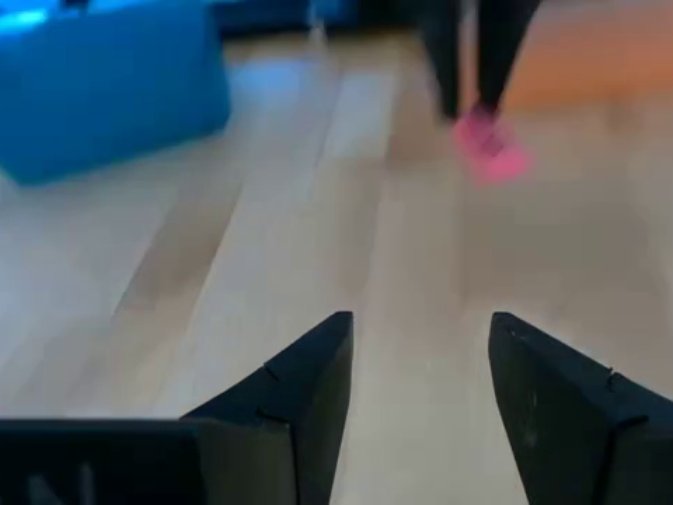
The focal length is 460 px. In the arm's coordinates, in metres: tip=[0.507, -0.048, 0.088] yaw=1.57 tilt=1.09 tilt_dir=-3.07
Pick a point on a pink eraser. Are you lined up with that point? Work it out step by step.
Pink eraser: at (494, 147)
Going straight down, the gripper lands at: (441, 464)
Error right in the image ≈ 0.034 m
Error up in the image ≈ 0.109 m
Image right, in the arm's axes = (cos(yaw), sin(yaw)) = (cos(1.57), sin(1.57)) = (0.001, 1.000)
Image up, in the arm's axes = (-sin(yaw), cos(yaw)) = (-1.000, 0.001)
Move = error right * image right + error up * image up = 0.034 * (0.001, 1.000) + 0.109 * (-1.000, 0.001) = (-0.109, 0.034) m
Target = tip + move = (0.507, -0.048) + (-0.109, 0.034) = (0.398, -0.014) m
Length of the move = sqrt((-0.109)^2 + 0.034^2) = 0.114 m
Lined up (within 0.02 m)? 0.114 >= 0.02, so no
